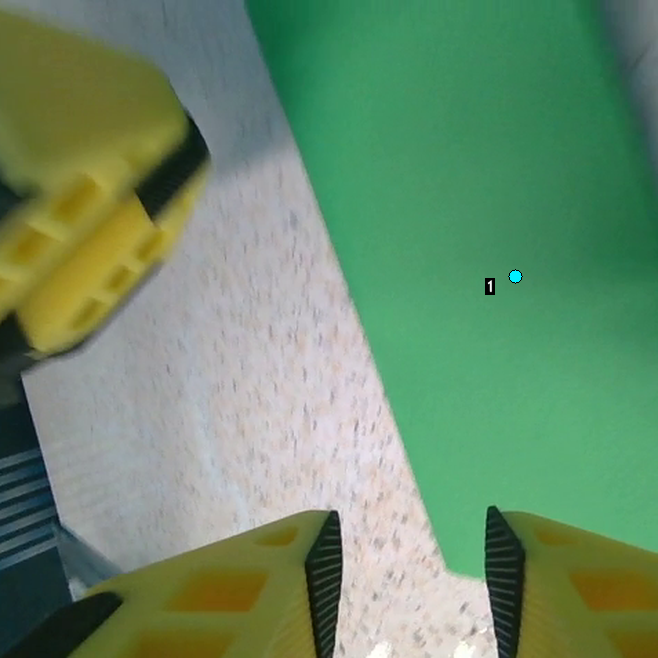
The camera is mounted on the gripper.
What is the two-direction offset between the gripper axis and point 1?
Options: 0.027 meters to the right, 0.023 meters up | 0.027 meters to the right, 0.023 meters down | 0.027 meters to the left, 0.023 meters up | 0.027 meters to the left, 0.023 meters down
0.027 meters to the right, 0.023 meters up
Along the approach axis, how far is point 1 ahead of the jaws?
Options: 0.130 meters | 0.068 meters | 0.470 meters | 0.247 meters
0.068 meters
